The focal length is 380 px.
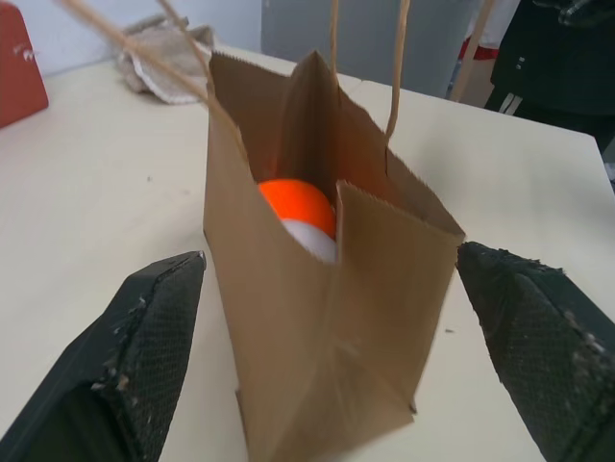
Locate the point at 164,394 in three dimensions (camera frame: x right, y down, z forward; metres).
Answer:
(-0.027, 0.031, 0.072)

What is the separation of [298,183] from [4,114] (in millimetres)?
408

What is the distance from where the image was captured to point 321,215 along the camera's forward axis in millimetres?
246

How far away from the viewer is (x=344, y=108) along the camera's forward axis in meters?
0.23

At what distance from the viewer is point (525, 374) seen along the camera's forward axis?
73 mm

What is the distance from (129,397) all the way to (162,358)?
0.040ft

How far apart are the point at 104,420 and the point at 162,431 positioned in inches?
0.64

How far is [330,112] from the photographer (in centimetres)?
24.5

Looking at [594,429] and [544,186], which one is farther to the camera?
[544,186]

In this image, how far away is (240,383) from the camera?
0.23 meters

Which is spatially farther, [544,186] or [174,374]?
[544,186]

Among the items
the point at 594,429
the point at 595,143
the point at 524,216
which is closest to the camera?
the point at 594,429

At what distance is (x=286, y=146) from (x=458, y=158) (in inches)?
11.45

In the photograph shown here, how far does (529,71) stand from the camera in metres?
0.86

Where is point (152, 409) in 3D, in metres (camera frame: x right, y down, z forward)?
(-0.028, 0.031, 0.067)

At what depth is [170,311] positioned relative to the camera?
0.08 meters

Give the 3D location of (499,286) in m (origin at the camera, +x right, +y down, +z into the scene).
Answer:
(0.041, 0.012, 0.081)

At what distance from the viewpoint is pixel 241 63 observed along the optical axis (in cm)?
24.0

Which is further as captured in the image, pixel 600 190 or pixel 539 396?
pixel 600 190

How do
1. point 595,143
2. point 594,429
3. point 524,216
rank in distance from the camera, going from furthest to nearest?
point 595,143, point 524,216, point 594,429

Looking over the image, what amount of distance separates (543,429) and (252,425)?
167 millimetres

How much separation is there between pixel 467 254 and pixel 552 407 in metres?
0.04

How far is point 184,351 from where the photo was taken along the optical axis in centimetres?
8.4
